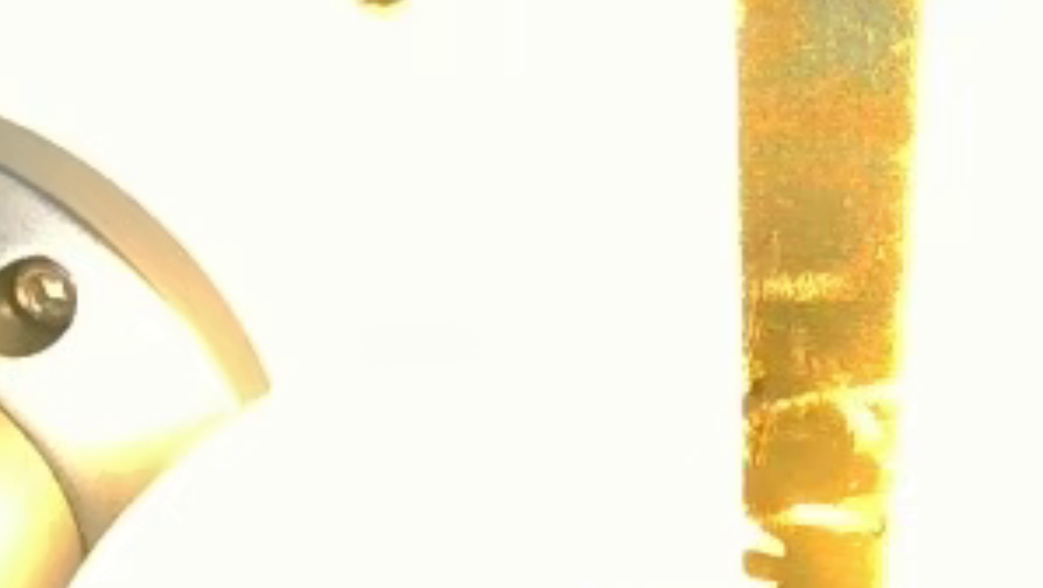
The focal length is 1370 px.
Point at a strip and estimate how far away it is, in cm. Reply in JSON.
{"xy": [824, 362], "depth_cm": 17.3}
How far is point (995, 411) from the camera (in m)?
0.171
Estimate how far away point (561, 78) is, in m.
0.161
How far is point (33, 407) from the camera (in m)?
0.180
